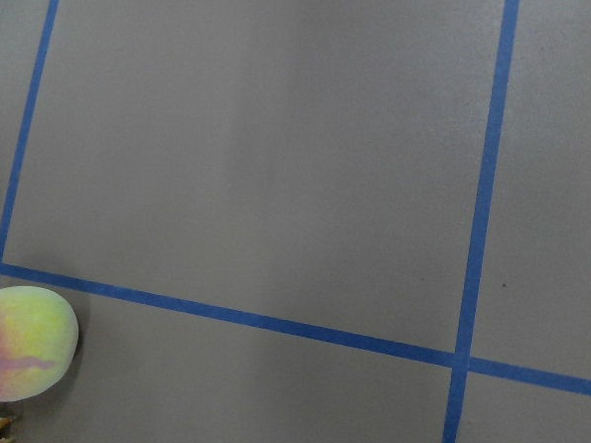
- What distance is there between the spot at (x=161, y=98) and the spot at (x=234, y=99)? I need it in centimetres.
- I get 6.6 centimetres.
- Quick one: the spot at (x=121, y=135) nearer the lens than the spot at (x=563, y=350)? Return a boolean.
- False
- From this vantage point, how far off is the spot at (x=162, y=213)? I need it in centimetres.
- Around 37.7 centimetres.
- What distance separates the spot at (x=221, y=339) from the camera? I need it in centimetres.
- 35.5 centimetres from the camera.
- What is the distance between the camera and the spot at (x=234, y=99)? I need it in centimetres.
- It's 37.5 centimetres away.
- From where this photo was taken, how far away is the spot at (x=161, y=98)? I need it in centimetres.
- About 39.0 centimetres from the camera.
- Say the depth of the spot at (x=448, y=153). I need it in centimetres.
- 33.3 centimetres or so.
